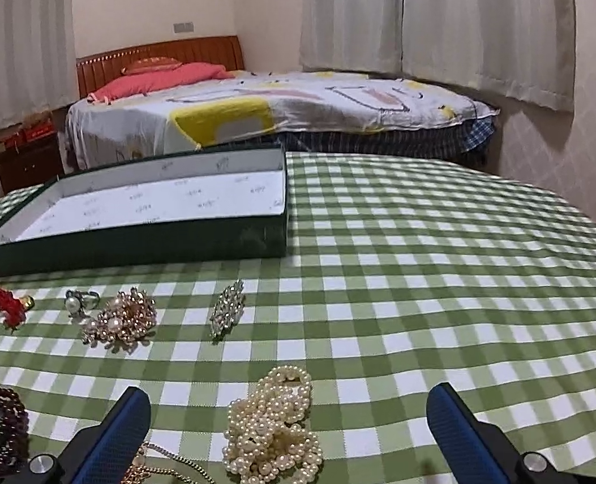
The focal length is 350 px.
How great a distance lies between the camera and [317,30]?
1861 mm

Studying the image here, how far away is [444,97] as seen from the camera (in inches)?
49.09

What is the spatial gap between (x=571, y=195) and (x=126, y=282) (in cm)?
165.1

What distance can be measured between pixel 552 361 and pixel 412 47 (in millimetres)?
1779

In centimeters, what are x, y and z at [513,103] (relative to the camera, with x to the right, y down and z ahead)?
(96.0, -66.3, 126.0)

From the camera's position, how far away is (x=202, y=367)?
0.526 ft

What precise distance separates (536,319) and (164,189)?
38.9 cm

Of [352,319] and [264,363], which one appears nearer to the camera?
[264,363]

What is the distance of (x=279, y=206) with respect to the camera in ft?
1.064

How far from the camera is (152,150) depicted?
2.143ft

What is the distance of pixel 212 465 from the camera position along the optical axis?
11.4cm

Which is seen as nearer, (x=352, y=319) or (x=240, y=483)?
(x=240, y=483)

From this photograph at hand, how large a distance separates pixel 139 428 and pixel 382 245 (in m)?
0.218

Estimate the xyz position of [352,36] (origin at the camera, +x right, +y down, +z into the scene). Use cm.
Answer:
(30.8, -117.2, 169.3)

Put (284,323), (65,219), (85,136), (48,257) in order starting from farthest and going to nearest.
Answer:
(85,136) > (65,219) > (48,257) > (284,323)

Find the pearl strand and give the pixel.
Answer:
(275, 437)

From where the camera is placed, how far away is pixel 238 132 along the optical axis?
0.656m

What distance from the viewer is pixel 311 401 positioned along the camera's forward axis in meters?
0.141
